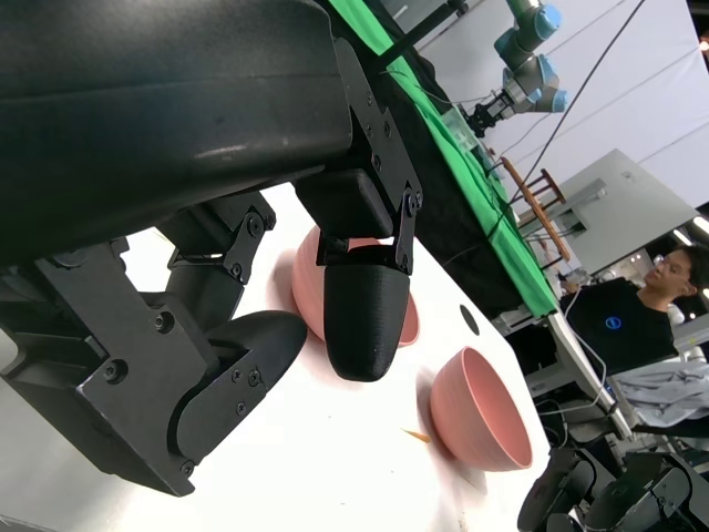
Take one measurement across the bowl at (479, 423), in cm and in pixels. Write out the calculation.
Real size ≈ 10.1 cm
Edge pixels: (447, 361), (502, 470)
Size in pixels = √((502 - 447)² + (470 - 361)²) = 122 px
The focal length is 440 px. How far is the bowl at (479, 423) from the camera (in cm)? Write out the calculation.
Depth = focal length × real size / size in pixels = 440 × 10.1 / 122 = 36.4 cm
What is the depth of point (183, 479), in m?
0.088
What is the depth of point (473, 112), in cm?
143.6
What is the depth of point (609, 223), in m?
1.538
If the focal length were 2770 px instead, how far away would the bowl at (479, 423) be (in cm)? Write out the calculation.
Depth = focal length × real size / size in pixels = 2770 × 10.1 / 122 = 229.3 cm
